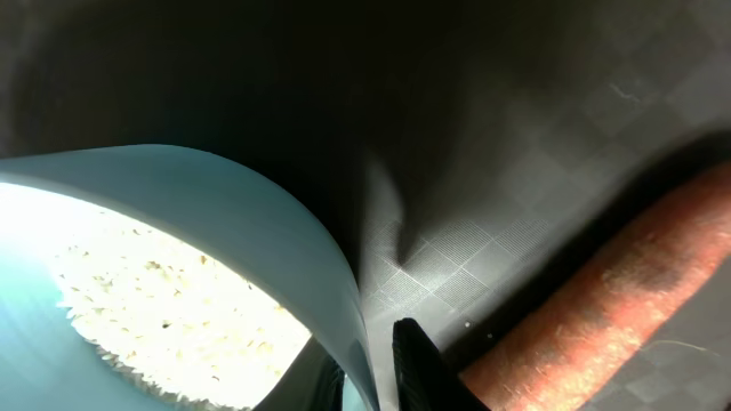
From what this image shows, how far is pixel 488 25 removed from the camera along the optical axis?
0.256 ft

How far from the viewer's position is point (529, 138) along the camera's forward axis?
0.289 ft

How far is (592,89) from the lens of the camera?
0.082m

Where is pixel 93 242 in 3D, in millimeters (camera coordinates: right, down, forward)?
(-81, 11, 108)

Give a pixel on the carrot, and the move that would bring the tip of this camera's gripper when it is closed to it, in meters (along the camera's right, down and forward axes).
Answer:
[617, 287], offset (0.059, -0.015, -0.009)

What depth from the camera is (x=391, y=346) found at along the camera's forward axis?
125mm

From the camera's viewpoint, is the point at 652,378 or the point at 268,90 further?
the point at 652,378

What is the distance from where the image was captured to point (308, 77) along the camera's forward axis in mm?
87

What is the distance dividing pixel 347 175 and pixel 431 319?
5.5cm

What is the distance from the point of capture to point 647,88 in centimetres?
8.0

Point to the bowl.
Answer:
(264, 217)

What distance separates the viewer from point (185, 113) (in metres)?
0.094

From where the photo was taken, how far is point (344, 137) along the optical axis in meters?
0.093

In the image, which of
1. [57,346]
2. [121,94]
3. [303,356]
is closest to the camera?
[303,356]

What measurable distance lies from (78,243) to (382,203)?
90 millimetres

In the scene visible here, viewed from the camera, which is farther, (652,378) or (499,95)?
(652,378)

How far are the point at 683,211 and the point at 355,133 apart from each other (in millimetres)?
77

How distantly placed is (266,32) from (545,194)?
78 millimetres

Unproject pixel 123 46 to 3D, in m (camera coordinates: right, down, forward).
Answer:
(-0.058, -0.038, 0.087)
